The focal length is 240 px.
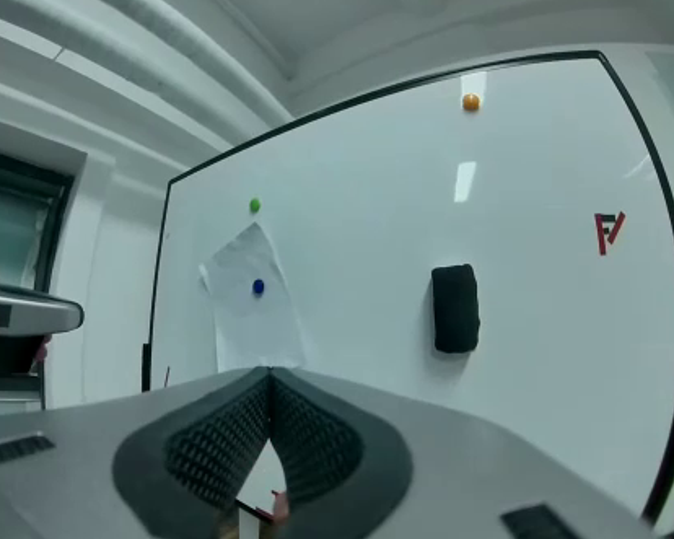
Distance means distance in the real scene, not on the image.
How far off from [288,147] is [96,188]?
736 millimetres

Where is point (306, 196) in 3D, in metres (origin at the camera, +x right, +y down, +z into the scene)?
(-0.056, -0.145, 0.473)

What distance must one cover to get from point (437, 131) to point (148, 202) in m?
1.044

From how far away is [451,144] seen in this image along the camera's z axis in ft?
1.245

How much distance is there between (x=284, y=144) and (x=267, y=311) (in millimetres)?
378

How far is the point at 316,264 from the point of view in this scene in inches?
17.58

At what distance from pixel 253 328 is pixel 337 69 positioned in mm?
1976

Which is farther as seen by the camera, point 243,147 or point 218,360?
point 243,147

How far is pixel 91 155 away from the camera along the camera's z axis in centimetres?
53.7

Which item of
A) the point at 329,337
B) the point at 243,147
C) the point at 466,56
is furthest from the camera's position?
the point at 466,56

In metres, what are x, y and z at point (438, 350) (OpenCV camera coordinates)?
(0.139, 0.109, 0.333)

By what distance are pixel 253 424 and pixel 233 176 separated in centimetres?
60.7

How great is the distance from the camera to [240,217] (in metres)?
0.536

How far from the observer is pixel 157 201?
841mm

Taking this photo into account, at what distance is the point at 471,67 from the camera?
14.58 inches

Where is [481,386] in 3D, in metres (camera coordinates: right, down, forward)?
(0.206, 0.162, 0.327)

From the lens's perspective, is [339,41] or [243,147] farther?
[339,41]

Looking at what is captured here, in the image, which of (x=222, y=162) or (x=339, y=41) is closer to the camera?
(x=222, y=162)

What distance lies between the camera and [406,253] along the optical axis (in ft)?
1.284

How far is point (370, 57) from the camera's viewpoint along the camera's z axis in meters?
1.465

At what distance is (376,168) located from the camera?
424mm

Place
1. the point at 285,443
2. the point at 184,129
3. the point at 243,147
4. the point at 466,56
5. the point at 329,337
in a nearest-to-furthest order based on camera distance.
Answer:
the point at 285,443
the point at 329,337
the point at 243,147
the point at 184,129
the point at 466,56

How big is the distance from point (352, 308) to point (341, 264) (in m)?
0.076
